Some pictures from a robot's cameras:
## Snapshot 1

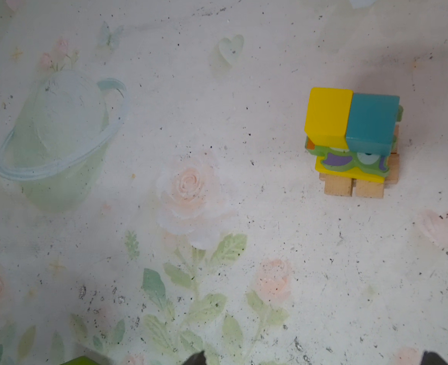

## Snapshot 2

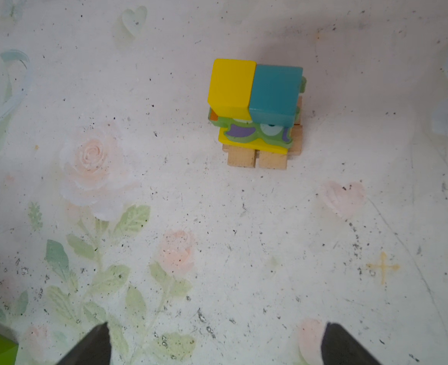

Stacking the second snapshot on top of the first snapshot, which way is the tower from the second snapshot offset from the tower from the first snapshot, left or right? left
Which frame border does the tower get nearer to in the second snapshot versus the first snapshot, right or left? left
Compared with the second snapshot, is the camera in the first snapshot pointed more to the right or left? left
